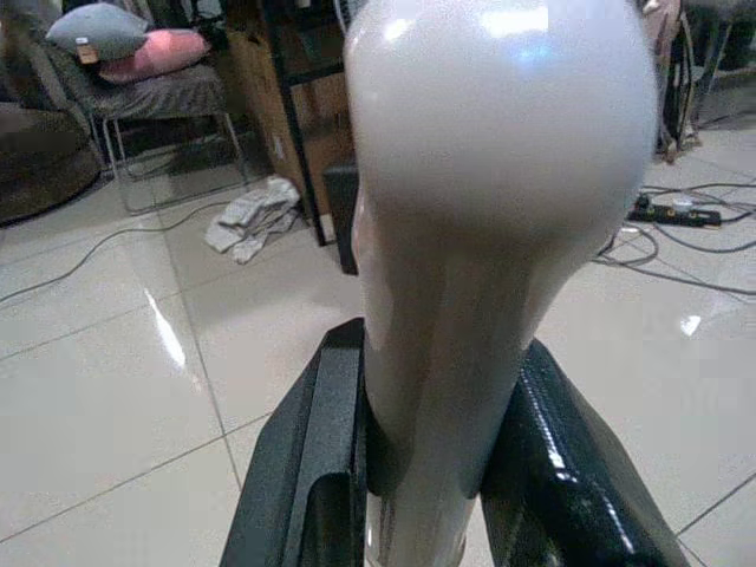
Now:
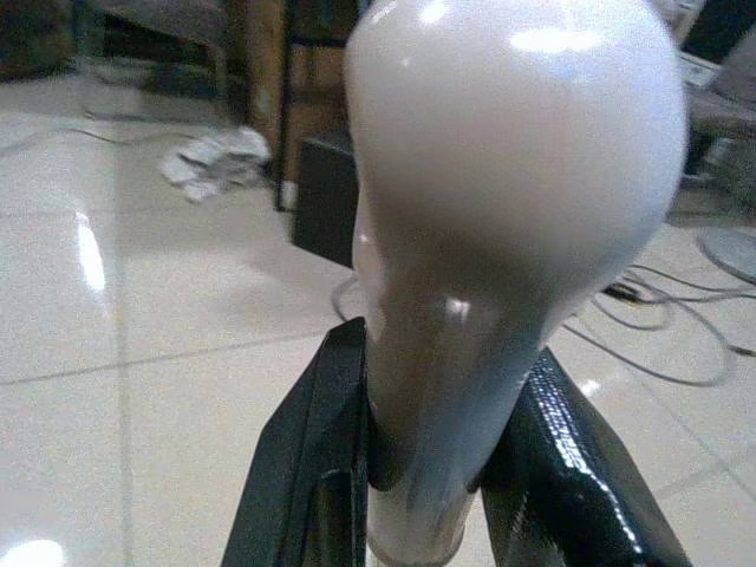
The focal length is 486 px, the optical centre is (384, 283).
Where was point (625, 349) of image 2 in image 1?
[719, 276]
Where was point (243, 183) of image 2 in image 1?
[283, 230]
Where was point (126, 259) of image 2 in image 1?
[199, 332]
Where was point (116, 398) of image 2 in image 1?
[226, 466]
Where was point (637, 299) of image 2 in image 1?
[718, 221]
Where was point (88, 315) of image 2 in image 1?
[180, 396]
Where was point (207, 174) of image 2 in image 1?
[248, 232]
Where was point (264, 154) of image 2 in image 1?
[293, 196]
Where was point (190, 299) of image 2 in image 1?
[266, 354]
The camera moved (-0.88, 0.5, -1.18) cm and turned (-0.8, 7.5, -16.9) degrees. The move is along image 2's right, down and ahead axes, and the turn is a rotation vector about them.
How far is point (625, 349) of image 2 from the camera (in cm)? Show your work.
Match in image 1: (719, 276)
Lens distortion: small
Without the rotation = (719, 276) rotated by (0.8, -7.5, 16.9) degrees = (623, 352)
Parallax in y = 352 - 349 = 3 px, too small to triangulate
Estimated depth ≈ 112.6 cm
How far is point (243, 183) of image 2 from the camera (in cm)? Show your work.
Match in image 1: (283, 230)
Lens distortion: small
Without the rotation = (283, 230) rotated by (0.8, -7.5, 16.9) degrees = (237, 184)
Parallax in x = 237 - 243 = -6 px, too small to triangulate
Estimated depth ≈ 131.9 cm
